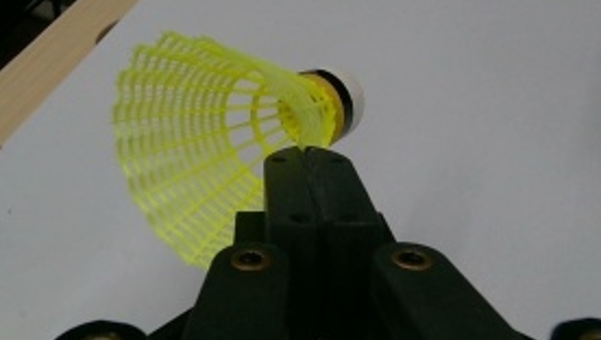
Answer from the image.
### Of the spot at x=565, y=190 and the spot at x=184, y=243, which lies nearer to the camera?
spot at x=184, y=243

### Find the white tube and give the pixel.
white tube not visible

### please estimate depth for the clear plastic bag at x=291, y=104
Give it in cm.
clear plastic bag not found

